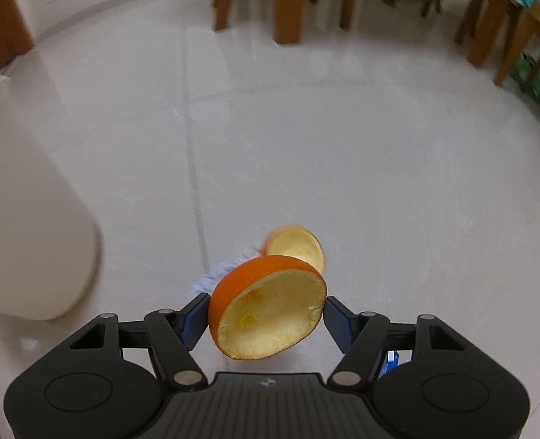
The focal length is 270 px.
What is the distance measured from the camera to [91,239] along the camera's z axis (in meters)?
0.322

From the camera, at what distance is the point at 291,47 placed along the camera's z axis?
60.5 centimetres

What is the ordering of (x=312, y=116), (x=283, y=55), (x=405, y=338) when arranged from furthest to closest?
(x=283, y=55)
(x=312, y=116)
(x=405, y=338)

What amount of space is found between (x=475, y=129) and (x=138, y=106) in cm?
78.2

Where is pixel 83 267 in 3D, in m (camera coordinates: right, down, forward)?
(-0.252, 0.061, 0.295)

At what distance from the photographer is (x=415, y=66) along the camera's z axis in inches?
24.04

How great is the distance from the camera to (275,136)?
1.407 feet

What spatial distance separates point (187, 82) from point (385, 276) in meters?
0.532

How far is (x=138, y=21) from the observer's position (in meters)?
0.790

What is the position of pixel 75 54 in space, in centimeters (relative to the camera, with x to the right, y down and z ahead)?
(-75.3, -66.7, 68.9)

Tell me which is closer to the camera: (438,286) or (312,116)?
(438,286)

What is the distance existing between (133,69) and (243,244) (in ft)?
1.917

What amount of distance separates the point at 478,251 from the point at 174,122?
0.575 metres

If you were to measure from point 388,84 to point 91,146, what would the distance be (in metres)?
0.661

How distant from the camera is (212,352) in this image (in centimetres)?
27.5

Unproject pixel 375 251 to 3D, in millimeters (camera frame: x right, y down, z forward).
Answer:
(141, 41, 338)

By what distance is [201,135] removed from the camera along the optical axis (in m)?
0.429

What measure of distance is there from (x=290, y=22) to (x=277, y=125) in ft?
1.163

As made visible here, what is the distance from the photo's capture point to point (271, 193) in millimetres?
374

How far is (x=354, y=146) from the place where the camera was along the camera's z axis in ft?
1.393

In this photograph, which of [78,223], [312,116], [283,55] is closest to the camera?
[78,223]

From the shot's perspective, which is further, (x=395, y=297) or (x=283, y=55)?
(x=283, y=55)

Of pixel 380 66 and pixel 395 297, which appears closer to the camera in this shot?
pixel 395 297
